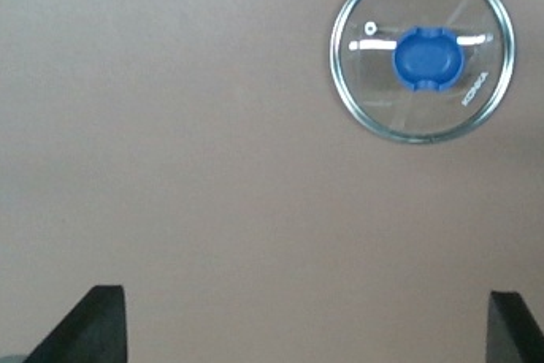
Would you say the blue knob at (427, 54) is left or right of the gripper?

Right, I think.

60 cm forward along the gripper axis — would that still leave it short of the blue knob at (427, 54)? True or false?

false

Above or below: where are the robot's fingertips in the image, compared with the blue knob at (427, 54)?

In the image, the robot's fingertips are below the blue knob at (427, 54).

